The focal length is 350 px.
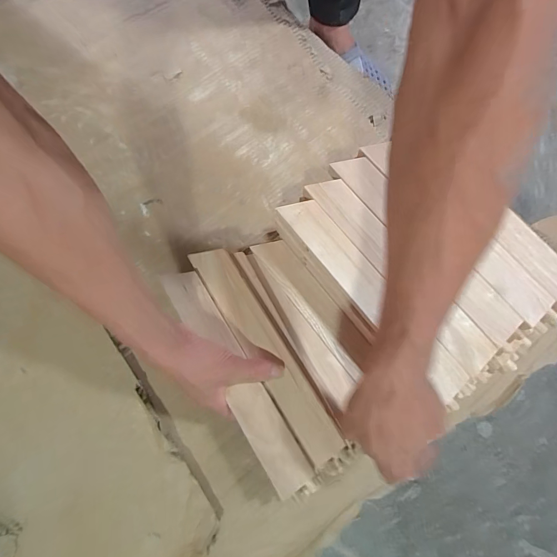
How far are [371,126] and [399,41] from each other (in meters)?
0.306

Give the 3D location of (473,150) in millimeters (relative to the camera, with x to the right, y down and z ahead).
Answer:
(106, -70, 186)

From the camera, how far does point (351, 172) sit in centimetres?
43.8

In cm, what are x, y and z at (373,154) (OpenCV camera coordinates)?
(12.3, -16.0, 44.3)

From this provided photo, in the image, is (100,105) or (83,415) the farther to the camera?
(100,105)

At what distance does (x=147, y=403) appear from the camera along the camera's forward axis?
44.6 centimetres

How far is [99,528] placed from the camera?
1.371 feet

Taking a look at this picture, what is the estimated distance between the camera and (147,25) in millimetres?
609

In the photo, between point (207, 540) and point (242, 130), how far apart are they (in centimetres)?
57.0

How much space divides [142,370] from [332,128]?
0.466 metres

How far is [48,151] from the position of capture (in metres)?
0.258

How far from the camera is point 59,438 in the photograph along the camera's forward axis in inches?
17.62

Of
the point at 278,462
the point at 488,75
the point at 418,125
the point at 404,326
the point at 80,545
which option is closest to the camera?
the point at 488,75

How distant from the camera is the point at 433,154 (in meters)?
0.201

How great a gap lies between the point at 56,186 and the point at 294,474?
35.0 cm

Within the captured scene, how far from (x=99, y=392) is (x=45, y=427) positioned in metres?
0.080

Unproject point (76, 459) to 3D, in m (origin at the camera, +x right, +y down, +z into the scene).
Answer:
(-0.257, 0.231, 0.443)

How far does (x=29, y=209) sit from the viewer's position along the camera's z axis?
9.69 inches

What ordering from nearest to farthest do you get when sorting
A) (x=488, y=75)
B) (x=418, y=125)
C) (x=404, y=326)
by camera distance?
(x=488, y=75) < (x=418, y=125) < (x=404, y=326)

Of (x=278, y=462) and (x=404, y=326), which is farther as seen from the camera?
(x=278, y=462)

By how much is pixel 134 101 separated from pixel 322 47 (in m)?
0.332

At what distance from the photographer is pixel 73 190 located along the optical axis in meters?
0.270

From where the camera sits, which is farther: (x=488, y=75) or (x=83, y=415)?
(x=83, y=415)
